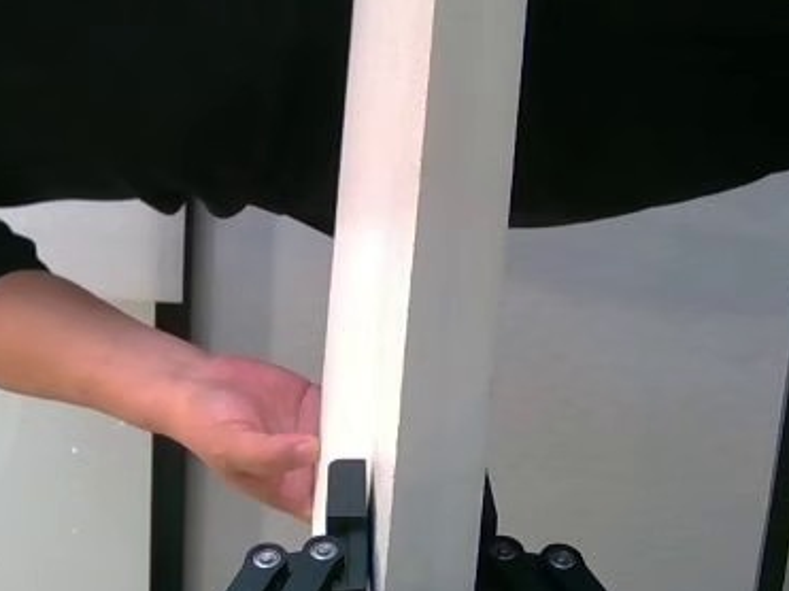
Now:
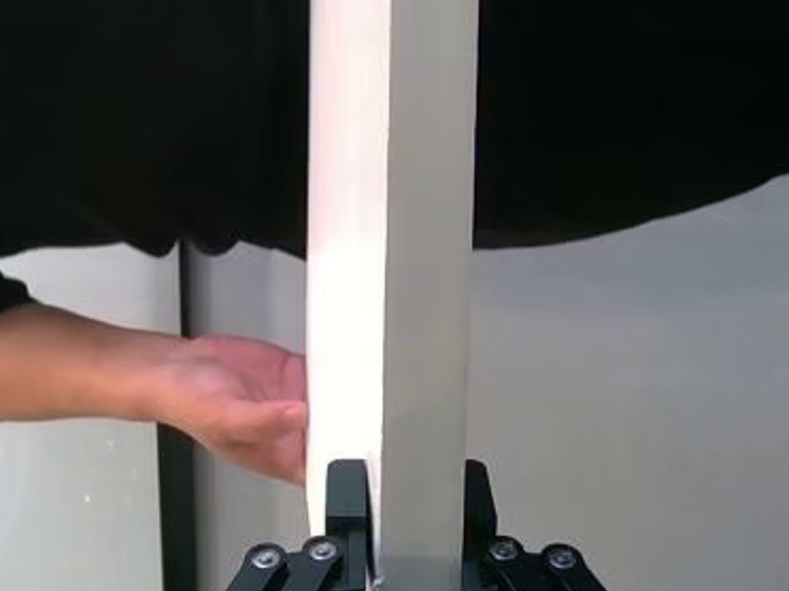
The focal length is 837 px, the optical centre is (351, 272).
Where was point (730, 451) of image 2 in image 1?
[710, 436]
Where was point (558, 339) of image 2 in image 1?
[550, 315]
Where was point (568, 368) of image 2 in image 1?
[558, 345]
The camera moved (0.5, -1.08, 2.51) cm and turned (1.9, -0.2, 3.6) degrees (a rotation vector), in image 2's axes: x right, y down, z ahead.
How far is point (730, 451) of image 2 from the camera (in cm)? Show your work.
In image 1: (710, 436)
Lens distortion: small
Without the rotation = (710, 436) rotated by (-1.9, 0.2, -3.6) degrees = (726, 442)
Shift in y = 442 - 451 = -9 px, too small to triangulate
Estimated depth ≈ 130.9 cm
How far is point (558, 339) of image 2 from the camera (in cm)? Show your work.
In image 1: (550, 315)
Lens distortion: small
Without the rotation = (550, 315) rotated by (-1.9, 0.2, -3.6) degrees = (557, 330)
Shift in y = 330 - 339 = -9 px, too small to triangulate
Estimated depth ≈ 126.7 cm
